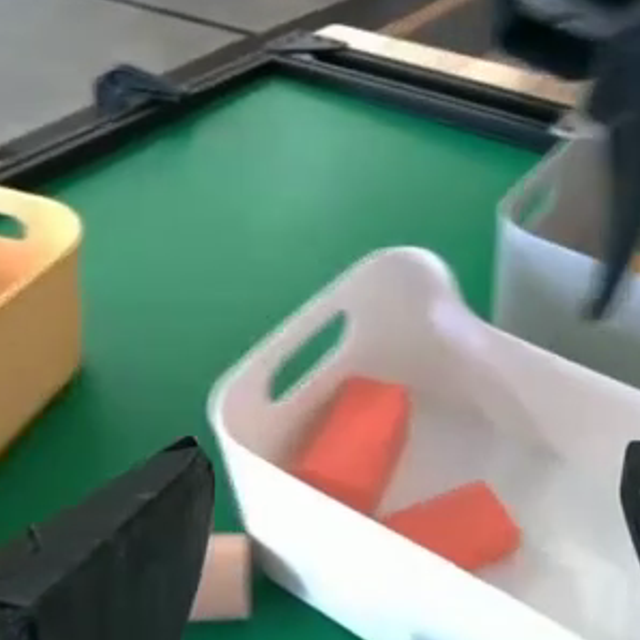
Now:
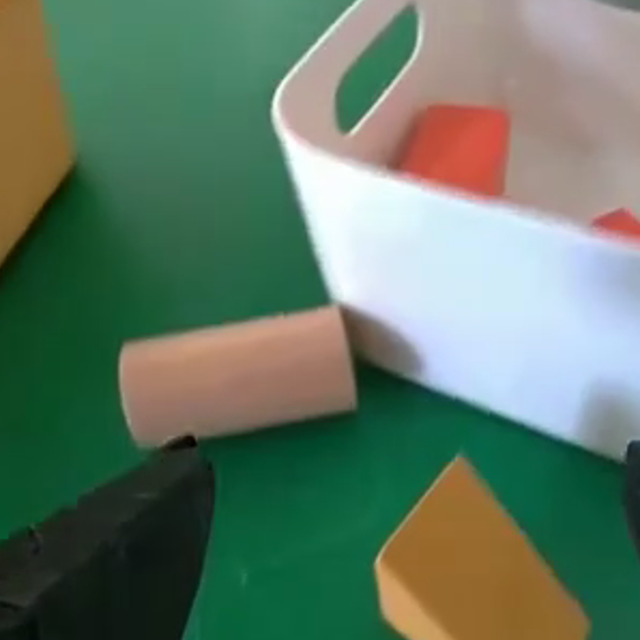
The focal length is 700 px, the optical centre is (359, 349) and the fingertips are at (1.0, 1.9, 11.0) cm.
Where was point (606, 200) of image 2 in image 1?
[478, 470]
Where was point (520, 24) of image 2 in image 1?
[431, 323]
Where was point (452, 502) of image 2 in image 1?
out of view
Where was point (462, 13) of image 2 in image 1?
[386, 315]
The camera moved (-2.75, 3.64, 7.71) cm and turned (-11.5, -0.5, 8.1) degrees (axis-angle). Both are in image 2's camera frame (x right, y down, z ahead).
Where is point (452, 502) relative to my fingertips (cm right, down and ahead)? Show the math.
Same point in image 1: out of view, so can't triangulate
Depth by eye ≈ 17.0 cm
Right of the camera = (x - centre x) · depth / focal length = (452 - 359) · 17.0 / 700 = 2.3 cm
Down from the camera = (y - centre y) · depth / focal length = (502 - 349) · 17.0 / 700 = 3.7 cm
Offset = (right, down, depth) - fingertips = (2.3, 3.7, 17.0) - (1.0, 1.9, 11.0) = (1.3, 1.8, 6.0) cm
Between the fingers? no
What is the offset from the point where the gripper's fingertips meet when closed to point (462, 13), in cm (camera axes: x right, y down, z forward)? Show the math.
Same point in image 1: (386, 315)
Lens distortion: small
Without the rotation = (386, 315) rotated by (11.5, 0.5, -8.1) degrees = (378, 167)
Parallax in y = 167 - 13 = 154 px
Pixels from centre = 167 - 349 = -182 px
Depth = (focal length · move down - pixels from centre · move ahead) / parallax = (700 · 3.64 - (-182) · 7.71) / 154 = (2548 - (-1403.22)) / 154 = 3951.22 / 154 = 25.7 cm
Right of the camera = (x - centre x) · depth / focal length = (462 - 359) · 25.7 / 700 = 3.8 cm
Down from the camera = (y - centre y) · depth / focal length = (13 - 349) · 25.7 / 700 = -12.3 cm
Offset = (right, down, depth) - fingertips = (3.8, -12.3, 25.7) - (1.0, 1.9, 11.0) = (2.8, -14.2, 14.7) cm
Between the fingers? no
